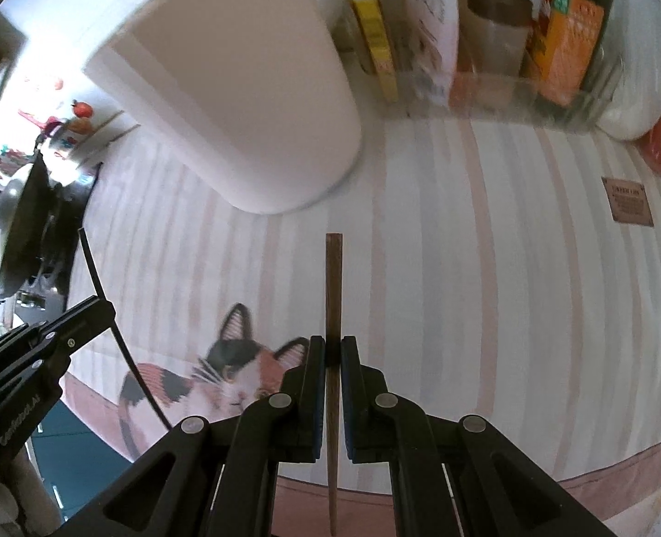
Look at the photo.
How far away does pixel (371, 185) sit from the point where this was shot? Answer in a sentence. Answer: From where the picture was taken, pixel (371, 185) is about 0.214 m away.
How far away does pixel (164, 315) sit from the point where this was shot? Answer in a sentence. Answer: From where the picture was taken, pixel (164, 315) is about 0.244 m away.
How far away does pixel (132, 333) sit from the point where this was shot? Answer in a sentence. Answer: From where the picture was taken, pixel (132, 333) is about 0.255 m away.
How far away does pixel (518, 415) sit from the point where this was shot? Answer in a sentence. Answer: From where the picture was taken, pixel (518, 415) is about 0.146 m away.
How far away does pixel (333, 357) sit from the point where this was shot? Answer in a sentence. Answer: From where the picture was taken, pixel (333, 357) is about 0.112 m away.
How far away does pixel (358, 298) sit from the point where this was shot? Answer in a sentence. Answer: From where the picture was taken, pixel (358, 298) is about 0.198 m away.
